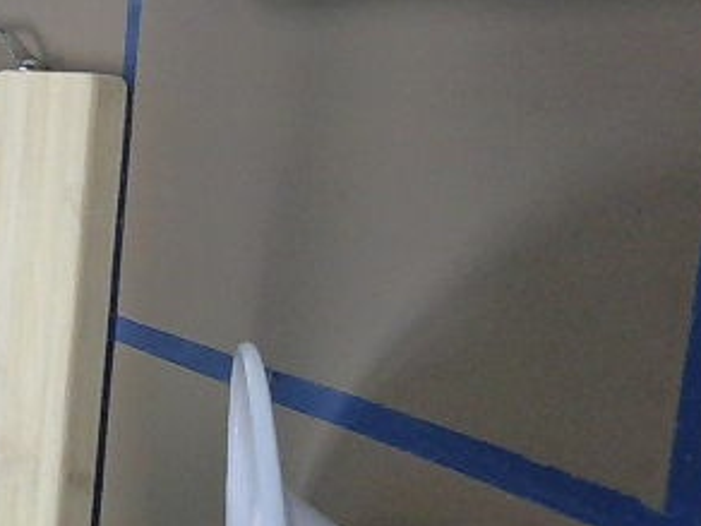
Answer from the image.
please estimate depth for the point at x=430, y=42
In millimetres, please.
293 mm
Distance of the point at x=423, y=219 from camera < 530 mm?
yes
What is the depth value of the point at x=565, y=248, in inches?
10 in
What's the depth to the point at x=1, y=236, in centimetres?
45 cm
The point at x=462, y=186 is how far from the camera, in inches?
11 in
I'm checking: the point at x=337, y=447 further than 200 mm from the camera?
yes
